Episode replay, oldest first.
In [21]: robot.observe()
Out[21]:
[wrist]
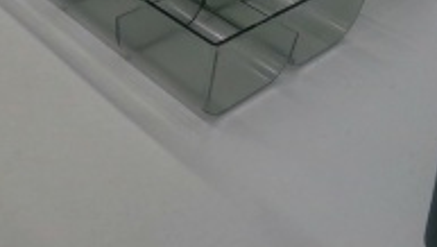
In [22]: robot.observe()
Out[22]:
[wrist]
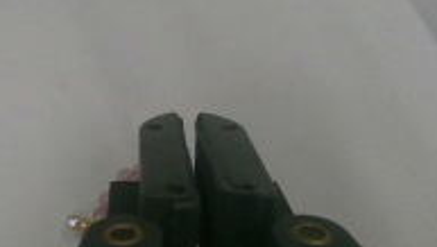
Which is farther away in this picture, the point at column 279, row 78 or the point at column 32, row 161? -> the point at column 279, row 78
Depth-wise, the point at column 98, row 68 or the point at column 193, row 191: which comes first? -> the point at column 193, row 191
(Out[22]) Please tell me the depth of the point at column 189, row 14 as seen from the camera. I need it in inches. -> approximately 5.7 in
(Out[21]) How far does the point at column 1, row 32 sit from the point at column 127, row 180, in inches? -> approximately 4.8 in
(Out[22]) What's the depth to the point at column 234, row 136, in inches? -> approximately 3.7 in
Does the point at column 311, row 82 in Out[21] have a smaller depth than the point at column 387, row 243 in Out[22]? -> no
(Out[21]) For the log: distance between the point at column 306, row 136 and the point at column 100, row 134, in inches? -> approximately 3.6 in
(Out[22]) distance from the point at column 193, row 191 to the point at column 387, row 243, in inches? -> approximately 2.9 in
